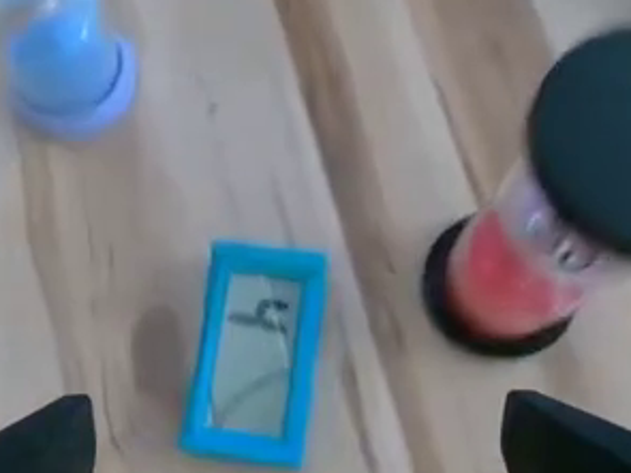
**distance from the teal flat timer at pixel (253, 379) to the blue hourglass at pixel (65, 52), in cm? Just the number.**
11.3

